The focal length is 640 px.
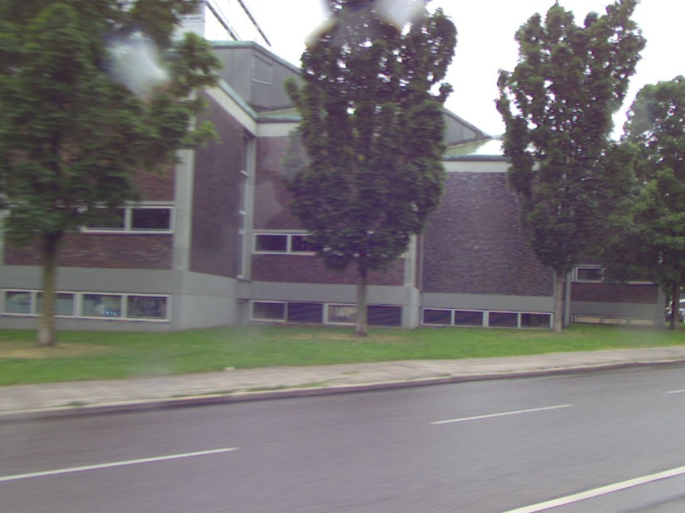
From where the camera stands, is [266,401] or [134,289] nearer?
[266,401]

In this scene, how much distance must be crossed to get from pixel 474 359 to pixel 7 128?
11.5 m

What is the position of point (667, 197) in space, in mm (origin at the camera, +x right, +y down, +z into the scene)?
(15593, -2701, 31092)

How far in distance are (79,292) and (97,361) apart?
9.68 m

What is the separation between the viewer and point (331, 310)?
28585mm

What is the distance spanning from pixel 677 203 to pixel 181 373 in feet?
88.0

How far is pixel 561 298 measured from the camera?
3359 cm

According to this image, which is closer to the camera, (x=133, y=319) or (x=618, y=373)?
(x=618, y=373)

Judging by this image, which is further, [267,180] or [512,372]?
[267,180]

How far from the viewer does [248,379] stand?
1166cm

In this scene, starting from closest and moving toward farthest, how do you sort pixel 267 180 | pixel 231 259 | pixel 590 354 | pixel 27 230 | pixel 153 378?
pixel 153 378 → pixel 27 230 → pixel 590 354 → pixel 231 259 → pixel 267 180

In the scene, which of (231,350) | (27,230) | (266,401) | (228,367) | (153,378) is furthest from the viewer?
(231,350)

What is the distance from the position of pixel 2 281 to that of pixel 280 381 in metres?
15.4

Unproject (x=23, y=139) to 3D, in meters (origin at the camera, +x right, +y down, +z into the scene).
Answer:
(-6.83, -2.40, 13.93)

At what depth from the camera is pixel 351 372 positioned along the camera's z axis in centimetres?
1297

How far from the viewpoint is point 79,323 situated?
2164cm

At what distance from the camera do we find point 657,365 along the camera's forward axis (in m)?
16.1

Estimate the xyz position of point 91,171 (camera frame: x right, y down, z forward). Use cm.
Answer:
(-564, -183, 1460)

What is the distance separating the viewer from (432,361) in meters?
14.7

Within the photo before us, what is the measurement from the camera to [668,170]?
36718mm

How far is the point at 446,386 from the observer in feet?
39.5

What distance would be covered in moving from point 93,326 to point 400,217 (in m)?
10.8

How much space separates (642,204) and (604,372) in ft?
61.1
